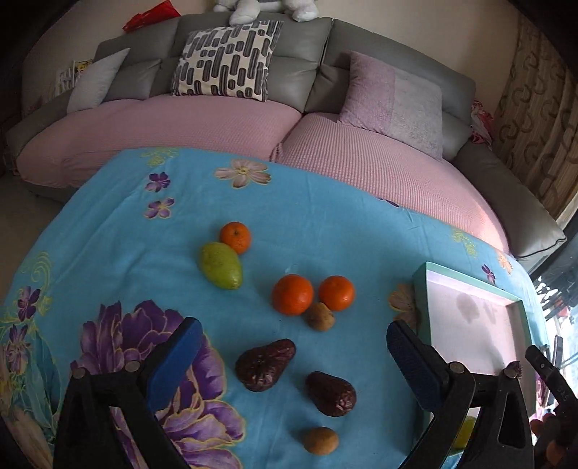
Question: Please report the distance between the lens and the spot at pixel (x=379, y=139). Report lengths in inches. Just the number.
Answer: 22.8

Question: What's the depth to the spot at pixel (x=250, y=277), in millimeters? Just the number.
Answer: 225

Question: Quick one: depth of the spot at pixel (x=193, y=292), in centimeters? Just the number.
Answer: 19.8

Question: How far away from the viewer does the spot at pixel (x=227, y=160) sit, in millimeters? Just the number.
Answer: 341

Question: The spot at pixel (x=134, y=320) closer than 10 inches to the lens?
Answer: yes

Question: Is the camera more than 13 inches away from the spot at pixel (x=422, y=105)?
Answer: yes

